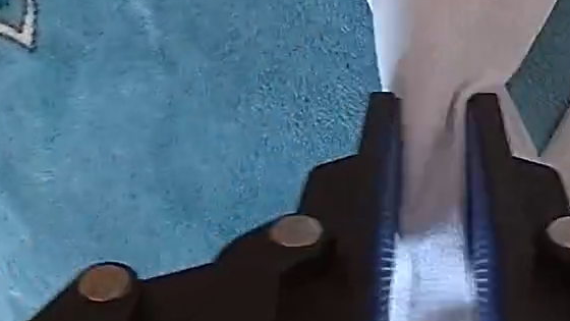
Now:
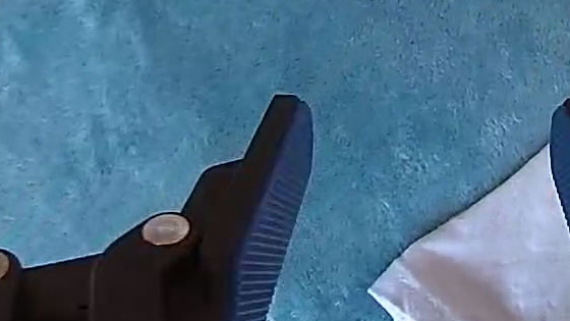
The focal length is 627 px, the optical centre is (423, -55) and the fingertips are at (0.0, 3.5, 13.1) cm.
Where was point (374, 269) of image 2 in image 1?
out of view
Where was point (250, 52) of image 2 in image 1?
[122, 185]
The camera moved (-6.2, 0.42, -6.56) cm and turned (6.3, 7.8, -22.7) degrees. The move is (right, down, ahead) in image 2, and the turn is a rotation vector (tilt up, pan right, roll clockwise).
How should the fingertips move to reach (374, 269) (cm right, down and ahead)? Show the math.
Same point in image 1: out of view, so can't triangulate
Estimated depth ≈ 17.9 cm
Right of the camera ≈ -1.6 cm
Down from the camera ≈ 10.2 cm
Offset = (right, down, depth) - fingertips = (-1.6, 10.2, 17.9) - (0.0, 3.5, 13.1) = (-1.6, 6.7, 4.8) cm
Between the fingers? no
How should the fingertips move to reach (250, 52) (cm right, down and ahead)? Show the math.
Same point in image 1: (122, 185)
Lens distortion: too large to triangulate
Estimated depth ≈ 18.6 cm
Right of the camera ≈ -5.3 cm
Down from the camera ≈ 3.3 cm
Offset = (right, down, depth) - fingertips = (-5.3, 3.3, 18.6) - (0.0, 3.5, 13.1) = (-5.3, -0.2, 5.5) cm
Between the fingers? no
